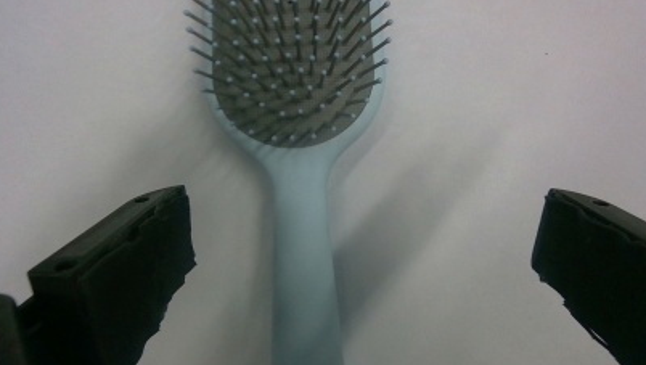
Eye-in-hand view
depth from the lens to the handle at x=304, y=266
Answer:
Around 12.8 centimetres.
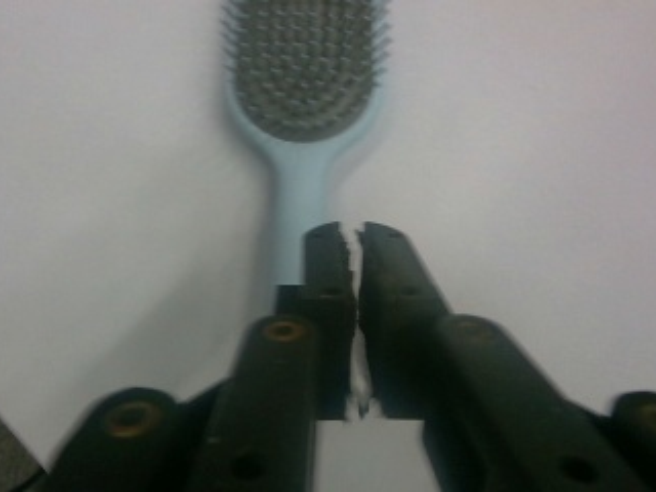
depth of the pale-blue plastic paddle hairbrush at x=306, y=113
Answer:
Around 18.6 centimetres.
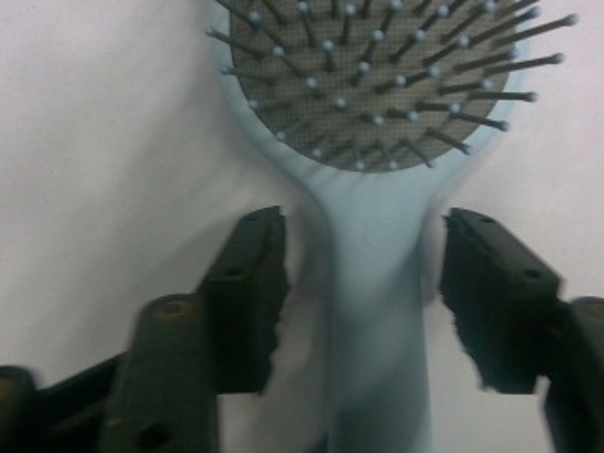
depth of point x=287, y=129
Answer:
Around 8.3 centimetres.
